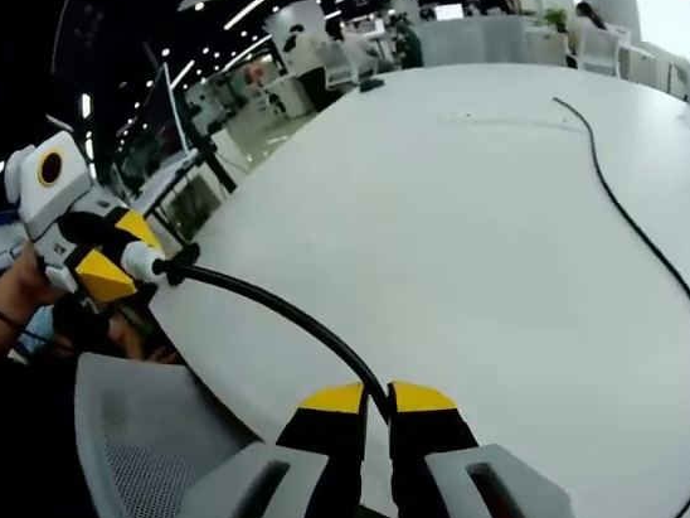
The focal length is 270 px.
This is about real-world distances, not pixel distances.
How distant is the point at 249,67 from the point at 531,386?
610.5 centimetres

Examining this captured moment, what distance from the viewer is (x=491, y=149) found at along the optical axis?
33.7cm

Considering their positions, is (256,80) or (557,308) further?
(256,80)

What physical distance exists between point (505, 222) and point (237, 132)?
17.322ft

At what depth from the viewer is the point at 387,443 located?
0.164 metres

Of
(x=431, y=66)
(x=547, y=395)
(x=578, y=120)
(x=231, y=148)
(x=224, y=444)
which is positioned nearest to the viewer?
(x=547, y=395)

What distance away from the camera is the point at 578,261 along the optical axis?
0.180 m

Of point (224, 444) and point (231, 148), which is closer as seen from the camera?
point (224, 444)

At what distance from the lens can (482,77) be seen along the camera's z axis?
580mm

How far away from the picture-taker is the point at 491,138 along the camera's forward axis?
0.356 meters

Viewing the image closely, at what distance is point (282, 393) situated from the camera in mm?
227

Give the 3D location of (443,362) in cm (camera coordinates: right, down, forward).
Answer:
(7.6, 8.2, 18.9)

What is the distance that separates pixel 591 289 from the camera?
15.9 cm

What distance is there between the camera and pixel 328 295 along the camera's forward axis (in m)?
0.283

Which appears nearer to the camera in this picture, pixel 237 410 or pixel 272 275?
pixel 237 410

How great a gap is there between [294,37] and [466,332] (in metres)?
3.710

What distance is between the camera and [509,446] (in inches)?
4.87

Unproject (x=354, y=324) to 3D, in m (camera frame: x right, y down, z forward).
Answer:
(0.008, 0.062, 0.247)

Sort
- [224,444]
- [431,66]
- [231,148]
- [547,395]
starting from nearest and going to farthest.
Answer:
[547,395], [224,444], [431,66], [231,148]

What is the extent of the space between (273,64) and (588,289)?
5.933 metres

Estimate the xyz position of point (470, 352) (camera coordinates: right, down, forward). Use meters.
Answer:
(0.097, 0.074, 0.184)

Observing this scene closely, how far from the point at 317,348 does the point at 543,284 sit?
8.58 inches

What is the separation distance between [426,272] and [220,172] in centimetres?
71.2
